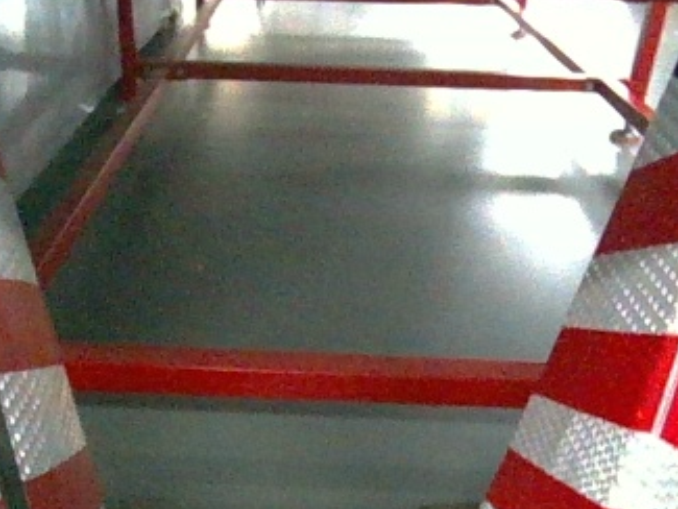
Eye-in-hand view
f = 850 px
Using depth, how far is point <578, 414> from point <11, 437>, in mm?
I'd say 388 mm.

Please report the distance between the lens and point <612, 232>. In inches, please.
It's roughly 23.6 in from the lens.

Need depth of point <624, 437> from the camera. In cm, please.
Around 55.4 cm.

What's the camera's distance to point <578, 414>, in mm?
I'd estimate 609 mm.

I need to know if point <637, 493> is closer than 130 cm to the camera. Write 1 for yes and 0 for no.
1

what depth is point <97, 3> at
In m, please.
Its depth is about 1.972 m.

